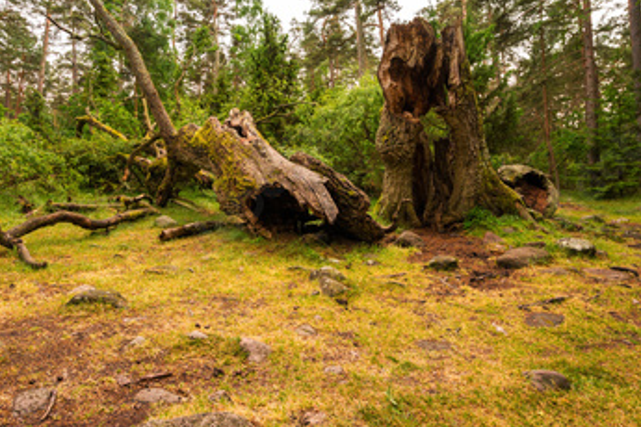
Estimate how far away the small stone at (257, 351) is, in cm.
228.1
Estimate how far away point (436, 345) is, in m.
2.479
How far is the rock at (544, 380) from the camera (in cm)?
196.4
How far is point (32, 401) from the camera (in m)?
1.719
